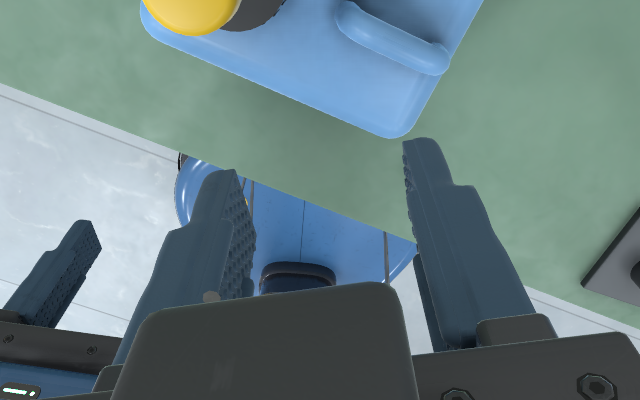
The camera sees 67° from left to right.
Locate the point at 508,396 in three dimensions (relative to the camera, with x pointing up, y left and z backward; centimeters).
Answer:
(-2.6, -2.5, -6.4)

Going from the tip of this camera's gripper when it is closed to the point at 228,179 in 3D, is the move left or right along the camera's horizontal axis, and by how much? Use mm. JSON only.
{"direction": "left", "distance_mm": 29}

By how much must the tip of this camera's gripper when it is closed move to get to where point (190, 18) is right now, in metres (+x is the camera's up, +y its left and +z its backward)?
(0.051, 0.040, 0.013)

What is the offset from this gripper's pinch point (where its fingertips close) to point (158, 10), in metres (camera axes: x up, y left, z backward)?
(0.053, 0.050, 0.014)

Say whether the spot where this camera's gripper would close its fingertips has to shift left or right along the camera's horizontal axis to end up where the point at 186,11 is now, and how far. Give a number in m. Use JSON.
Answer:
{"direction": "left", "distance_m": 0.041}

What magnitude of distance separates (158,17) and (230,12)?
0.022 m

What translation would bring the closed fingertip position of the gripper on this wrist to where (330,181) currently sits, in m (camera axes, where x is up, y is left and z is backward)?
(0.016, -0.009, -0.330)

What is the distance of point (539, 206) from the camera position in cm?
49.6

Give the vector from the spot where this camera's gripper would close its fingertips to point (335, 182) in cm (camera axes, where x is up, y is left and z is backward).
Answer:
(1.5, -1.4, -33.1)

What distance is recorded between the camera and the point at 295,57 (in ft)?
0.864

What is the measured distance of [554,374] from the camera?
65mm

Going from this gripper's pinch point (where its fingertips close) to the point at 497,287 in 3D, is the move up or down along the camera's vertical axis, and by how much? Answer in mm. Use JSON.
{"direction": "down", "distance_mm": 20}

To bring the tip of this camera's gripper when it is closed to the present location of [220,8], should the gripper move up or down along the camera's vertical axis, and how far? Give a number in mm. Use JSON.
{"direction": "up", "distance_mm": 54}

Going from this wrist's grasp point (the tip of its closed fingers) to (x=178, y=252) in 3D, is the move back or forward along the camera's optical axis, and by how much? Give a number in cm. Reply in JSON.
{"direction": "back", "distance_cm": 3.8}

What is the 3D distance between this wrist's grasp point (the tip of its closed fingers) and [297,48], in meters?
0.130

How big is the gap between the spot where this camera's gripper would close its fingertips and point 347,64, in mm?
128

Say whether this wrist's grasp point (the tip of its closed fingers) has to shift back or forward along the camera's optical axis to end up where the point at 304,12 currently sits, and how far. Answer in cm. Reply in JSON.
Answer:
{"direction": "forward", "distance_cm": 9.4}

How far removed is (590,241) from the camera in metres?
0.514
